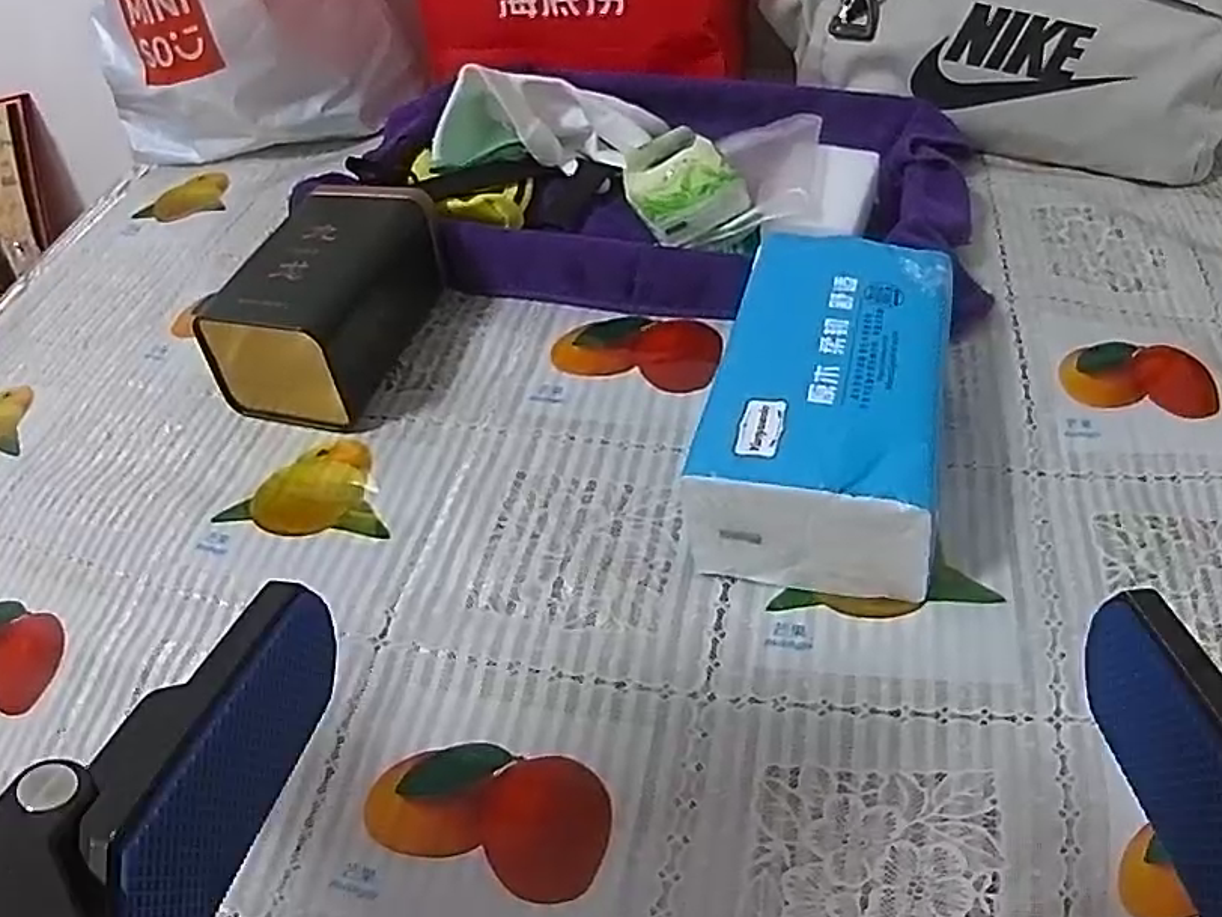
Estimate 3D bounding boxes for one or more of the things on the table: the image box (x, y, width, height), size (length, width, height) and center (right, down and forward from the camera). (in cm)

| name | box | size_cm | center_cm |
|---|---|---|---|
| blue tissue pack | [680, 235, 273, 366] | [14.2, 8.6, 6.0] | [8.9, -1.7, 36.3] |

